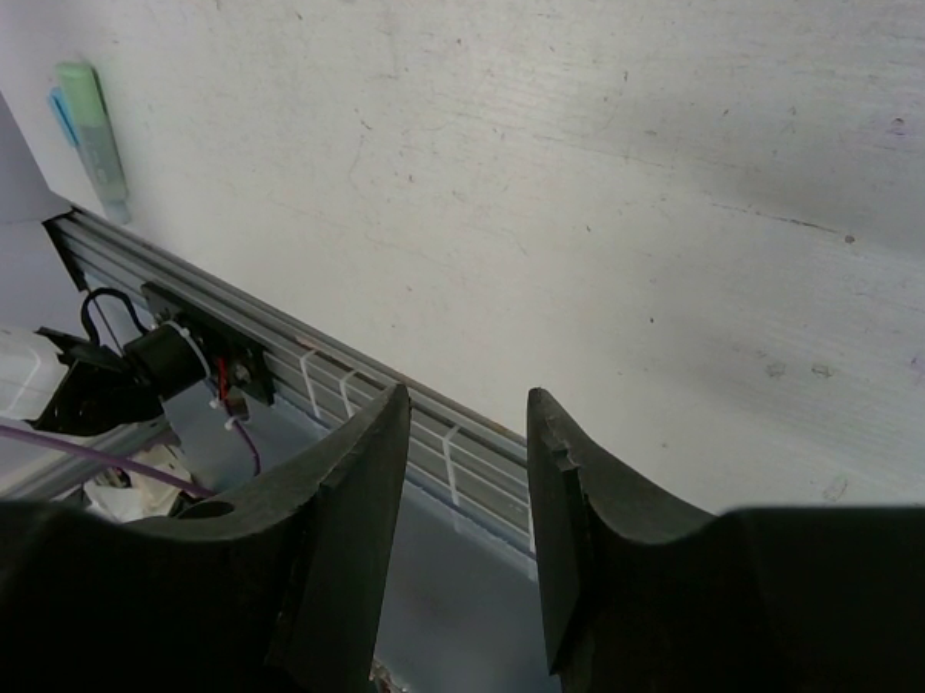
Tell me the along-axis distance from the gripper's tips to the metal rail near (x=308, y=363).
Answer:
About 19.5 centimetres.
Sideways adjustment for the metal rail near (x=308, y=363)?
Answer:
Around 13.8 centimetres left.
